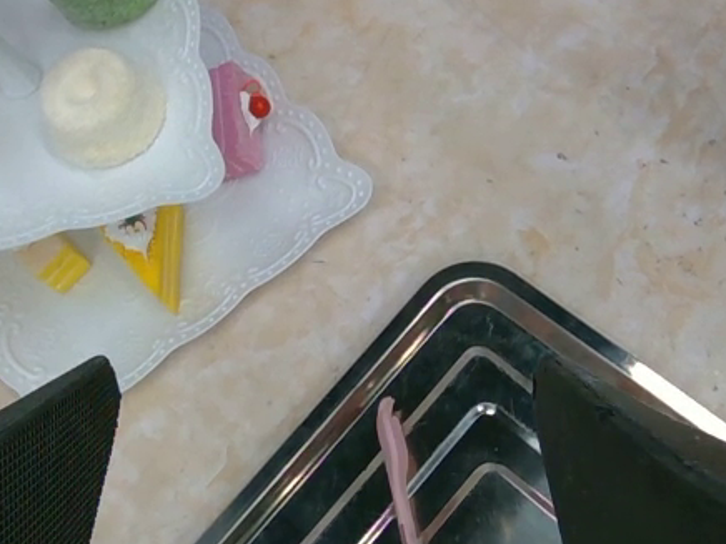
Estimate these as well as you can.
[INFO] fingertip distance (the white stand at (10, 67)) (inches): 11
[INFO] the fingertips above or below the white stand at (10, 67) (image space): below
